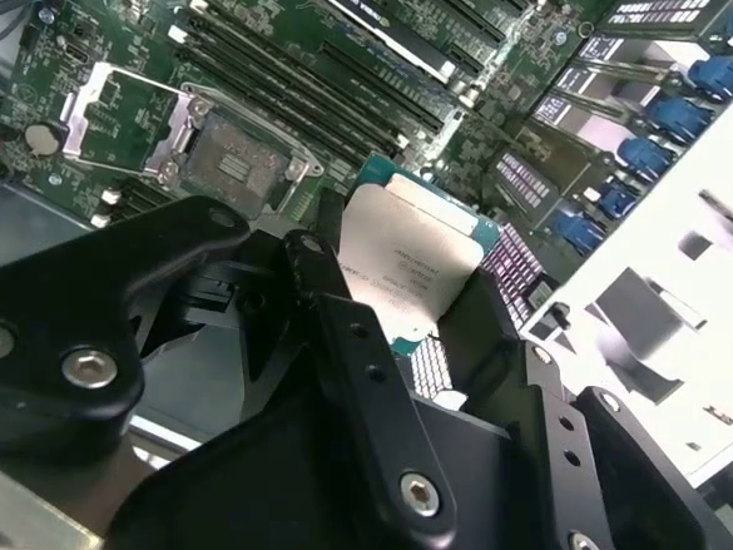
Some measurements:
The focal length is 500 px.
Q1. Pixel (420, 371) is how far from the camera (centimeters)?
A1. approx. 31.2 centimeters

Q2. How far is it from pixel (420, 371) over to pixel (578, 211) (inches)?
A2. approx. 5.4 inches

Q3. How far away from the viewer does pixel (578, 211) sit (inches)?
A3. approx. 9.2 inches

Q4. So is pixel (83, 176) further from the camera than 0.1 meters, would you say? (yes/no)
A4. yes

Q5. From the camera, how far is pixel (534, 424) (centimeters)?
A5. approx. 8.8 centimeters

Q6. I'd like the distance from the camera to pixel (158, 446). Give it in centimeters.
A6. approx. 24.7 centimeters

